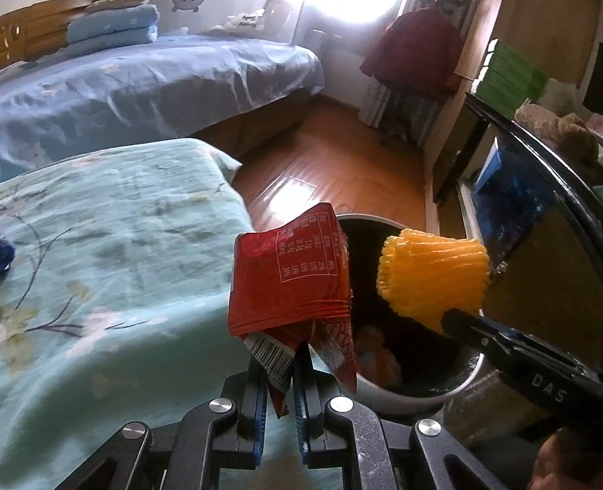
What's the depth to the red wrapper @ x=289, y=280?
From the lens, the red wrapper @ x=289, y=280 is about 9.7 centimetres away.
What is the depth value of the floral blanket @ x=100, y=238?
From the lens, the floral blanket @ x=100, y=238 is about 17.2 centimetres away.
Measure the floral blanket @ x=100, y=238 to the red wrapper @ x=289, y=280, straight line.
Between the floral blanket @ x=100, y=238 and the red wrapper @ x=289, y=280, the distance is 16.2 centimetres.
Which of the spot at pixel x=95, y=220 or the spot at pixel x=184, y=489 is the shorter distance from the camera?
When the spot at pixel x=95, y=220 and the spot at pixel x=184, y=489 are compared by distance to the camera, the closer is the spot at pixel x=184, y=489.
Tell me the depth offset from the spot at pixel x=296, y=370 to the spot at pixel x=139, y=270.
The camera's distance to the spot at pixel x=139, y=270 is greater than its distance to the spot at pixel x=296, y=370 by 7.3 centimetres.
Roughly how far is the spot at pixel x=216, y=342 from the spot at pixel x=296, y=370 in the actual scene?
The distance of the spot at pixel x=216, y=342 from the spot at pixel x=296, y=370 is about 6.3 centimetres.
Of the two, the spot at pixel x=357, y=489 and the spot at pixel x=270, y=241, which is closest to the camera?
The nearer to the camera, of the spot at pixel x=357, y=489 and the spot at pixel x=270, y=241, is the spot at pixel x=357, y=489.
